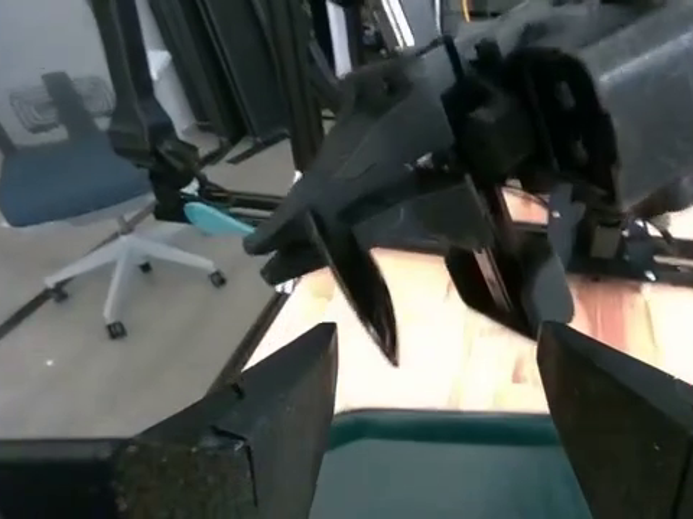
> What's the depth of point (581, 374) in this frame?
3.2 inches, roughly.
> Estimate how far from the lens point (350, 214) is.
6.3 inches from the camera.
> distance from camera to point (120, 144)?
It's roughly 25.0 inches from the lens.
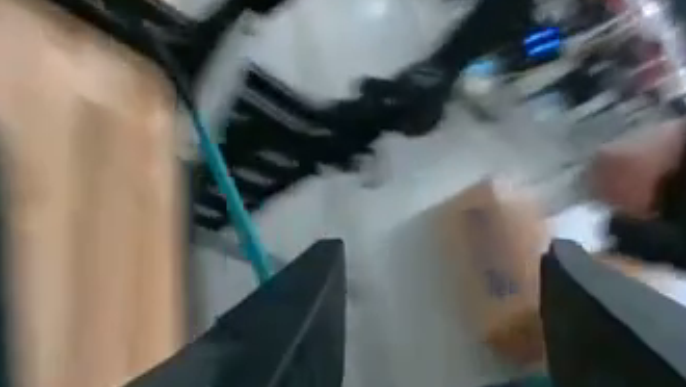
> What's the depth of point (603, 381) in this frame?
3.2 inches, roughly.
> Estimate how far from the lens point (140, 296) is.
20.1 inches from the camera.
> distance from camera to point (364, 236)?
It's roughly 100.2 inches from the lens.
